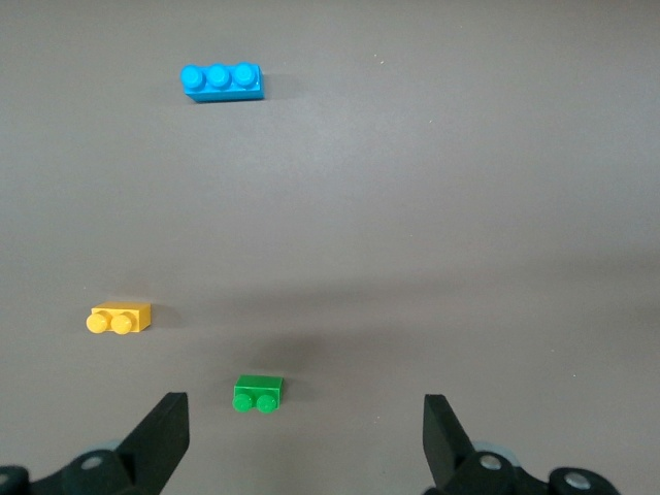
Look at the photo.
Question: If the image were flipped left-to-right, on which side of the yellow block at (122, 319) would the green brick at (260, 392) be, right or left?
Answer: left

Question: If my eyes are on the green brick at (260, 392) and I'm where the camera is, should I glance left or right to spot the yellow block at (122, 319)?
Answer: left

